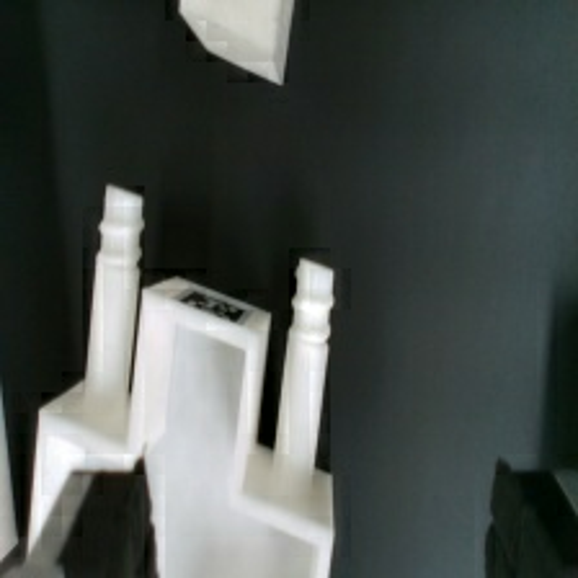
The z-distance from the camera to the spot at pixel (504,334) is 15.4 centimeters.
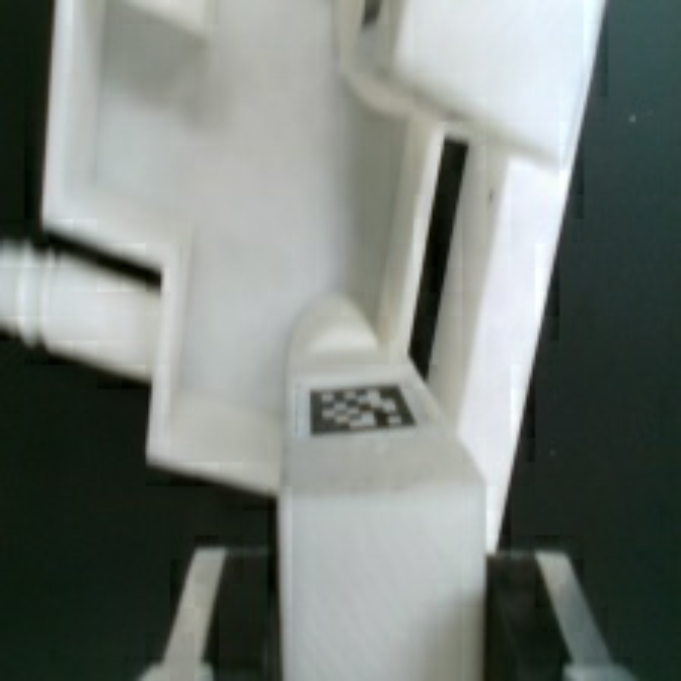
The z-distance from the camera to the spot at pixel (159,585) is 17.2 centimeters.
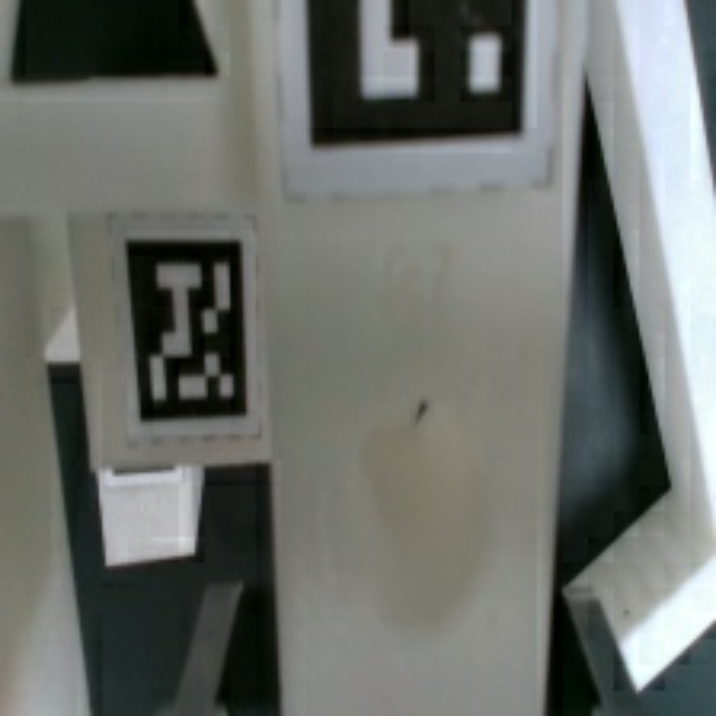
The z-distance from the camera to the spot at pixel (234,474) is 21.4 centimeters.
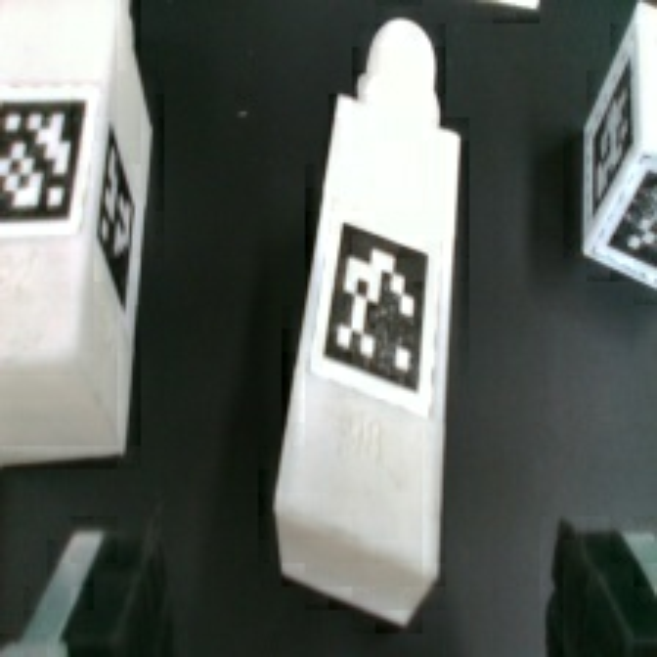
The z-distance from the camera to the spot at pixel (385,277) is 10.0 centimeters.
